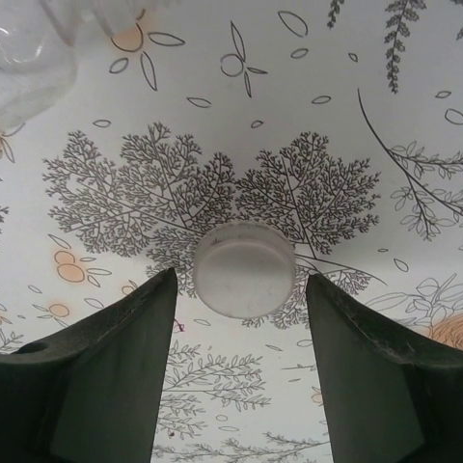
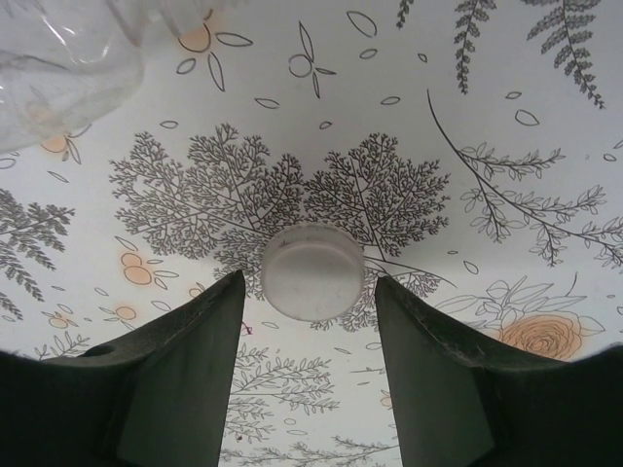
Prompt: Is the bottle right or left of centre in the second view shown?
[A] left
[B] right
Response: [A]

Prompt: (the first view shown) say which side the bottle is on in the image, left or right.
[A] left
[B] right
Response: [A]

